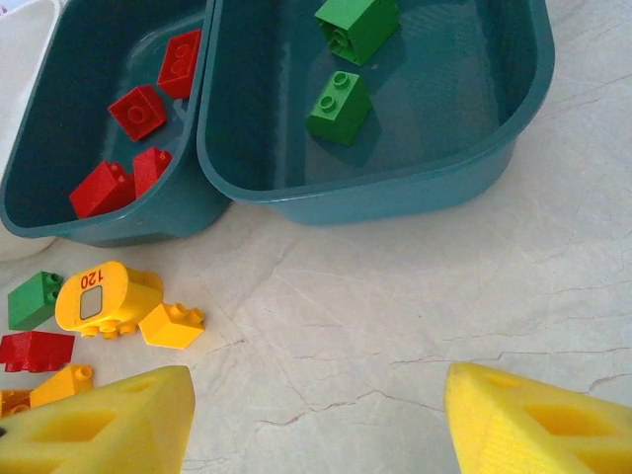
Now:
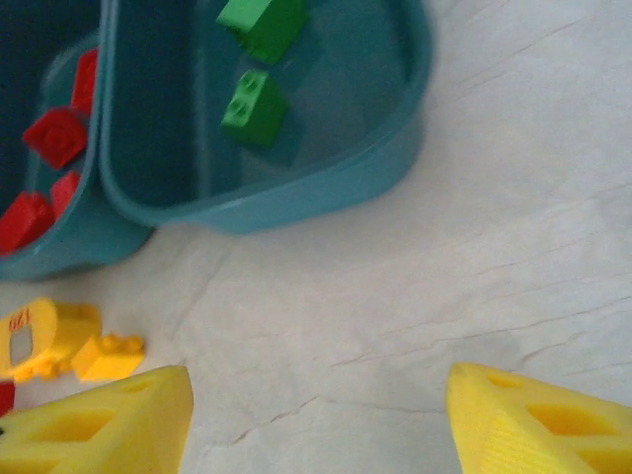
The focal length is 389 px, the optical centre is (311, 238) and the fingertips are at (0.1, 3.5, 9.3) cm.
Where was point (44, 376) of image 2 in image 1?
[106, 336]
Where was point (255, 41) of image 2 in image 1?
[344, 42]
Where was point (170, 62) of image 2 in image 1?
[261, 53]
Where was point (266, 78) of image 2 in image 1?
[357, 79]
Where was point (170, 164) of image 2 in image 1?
[253, 149]
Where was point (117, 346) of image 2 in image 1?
[184, 316]
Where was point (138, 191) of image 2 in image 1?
[229, 170]
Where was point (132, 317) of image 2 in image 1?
[194, 291]
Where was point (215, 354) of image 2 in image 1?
[275, 336]
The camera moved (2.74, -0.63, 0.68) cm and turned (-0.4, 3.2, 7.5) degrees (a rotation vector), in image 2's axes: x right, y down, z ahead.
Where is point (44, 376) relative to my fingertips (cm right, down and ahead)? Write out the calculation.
Same point in image 1: (106, 336)
Lens distortion: small
With the camera's turn undone = (106, 336) rotated by (0.4, -3.2, -7.5) degrees = (93, 364)
Disparity in x = 93 - 44 = 49 px
Pixels from centre = 93 - 311 = -218 px
Depth = (focal length * move right - pixels from centre * move ahead) / disparity = (389 * 2.74 - (-218) * 0.68) / 49 = (1065.86 - (-148.24)) / 49 = 1214.1 / 49 = 24.8 cm
Right of the camera: about -17.2 cm
Down from the camera: about 9.0 cm
Offset = (right, down, depth) - fingertips = (-17.2, 9.0, 24.8) - (0.1, 3.5, 9.3) = (-17.3, 5.5, 15.5) cm
If I closed now, would that point be between the fingertips? no
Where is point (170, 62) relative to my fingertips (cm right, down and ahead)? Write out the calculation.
Same point in image 1: (261, 53)
Lens distortion: small
With the camera's turn undone = (261, 53) rotated by (0.4, -3.2, -7.5) degrees = (214, 57)
Disparity in x = 214 - 170 = 44 px
Pixels from centre = 214 - 311 = -97 px
Depth = (focal length * move right - pixels from centre * move ahead) / disparity = (389 * 2.74 - (-97) * 0.68) / 44 = (1065.86 - (-65.96)) / 44 = 1131.82 / 44 = 25.7 cm
Right of the camera = (x - centre x) * depth / focal length = (170 - 311) * 25.7 / 389 = -9.3 cm
Down from the camera = (y - centre y) * depth / focal length = (62 - 238) * 25.7 / 389 = -11.6 cm
Offset = (right, down, depth) - fingertips = (-9.3, -11.6, 25.7) - (0.1, 3.5, 9.3) = (-9.4, -15.1, 16.4) cm
If I closed now, would that point be between the fingertips? no
